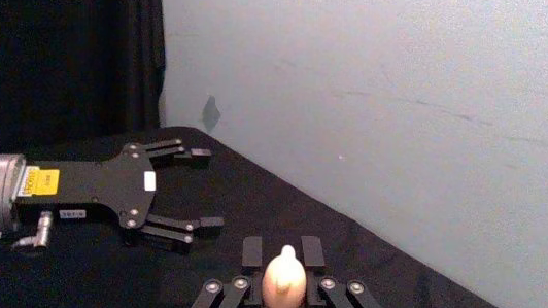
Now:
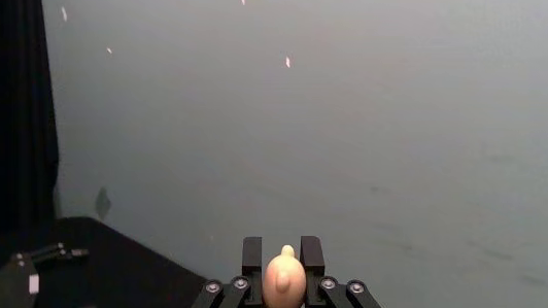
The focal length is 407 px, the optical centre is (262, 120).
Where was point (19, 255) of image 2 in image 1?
[132, 146]
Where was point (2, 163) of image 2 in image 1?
[112, 64]
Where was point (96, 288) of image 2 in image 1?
[206, 200]
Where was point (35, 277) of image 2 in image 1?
[151, 174]
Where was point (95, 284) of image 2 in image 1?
[204, 195]
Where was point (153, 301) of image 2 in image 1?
[270, 222]
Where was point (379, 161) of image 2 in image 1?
out of view
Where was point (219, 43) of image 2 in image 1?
out of view
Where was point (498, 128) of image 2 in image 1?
out of view
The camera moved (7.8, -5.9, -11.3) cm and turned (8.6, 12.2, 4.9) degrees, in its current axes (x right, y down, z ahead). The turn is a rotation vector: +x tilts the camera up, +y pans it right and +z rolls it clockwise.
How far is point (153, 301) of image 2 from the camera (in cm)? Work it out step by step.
Same point in image 1: (270, 222)
Lens distortion: small
With the camera's turn undone = (270, 222) rotated by (-8.6, -12.2, -4.9) degrees = (193, 295)
Shift in x = 193 − 153 = 40 px
Pixels from centre = 193 − 262 = -69 px
Depth = (focal length × move right − pixels from centre × move ahead) ÷ shift = (407 × 7.8 − (-69) × (-11.3)) ÷ 40 = (3174.6 − 779.7) ÷ 40 = 2394.9 ÷ 40 = 59.9 cm
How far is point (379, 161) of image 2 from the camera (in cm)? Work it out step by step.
Same point in image 1: out of view, so can't triangulate
Estimated depth ≈ 45.8 cm
